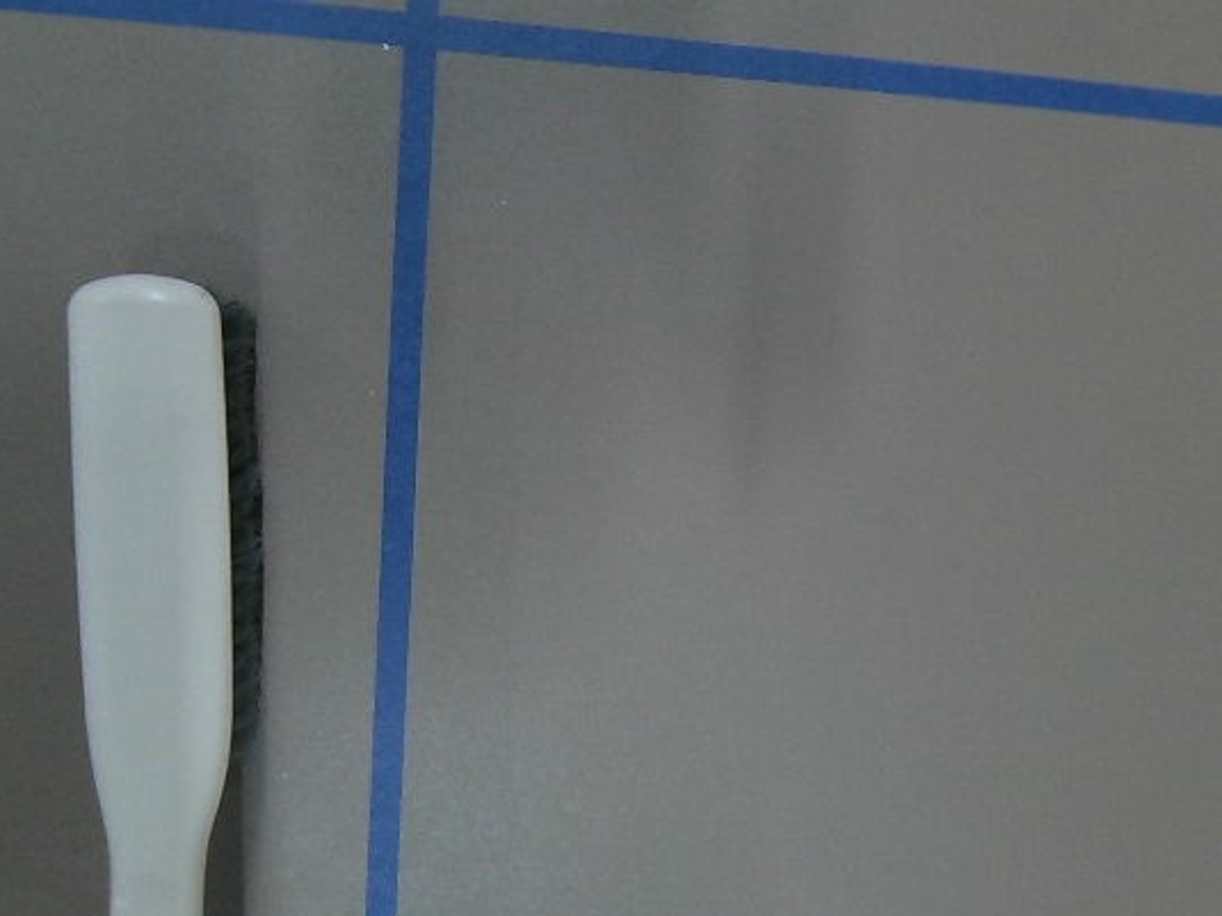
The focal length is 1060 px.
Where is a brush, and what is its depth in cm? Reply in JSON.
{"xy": [163, 428], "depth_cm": 28.3}
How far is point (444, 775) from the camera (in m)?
0.339
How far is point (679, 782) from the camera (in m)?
0.346
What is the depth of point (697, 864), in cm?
35.0
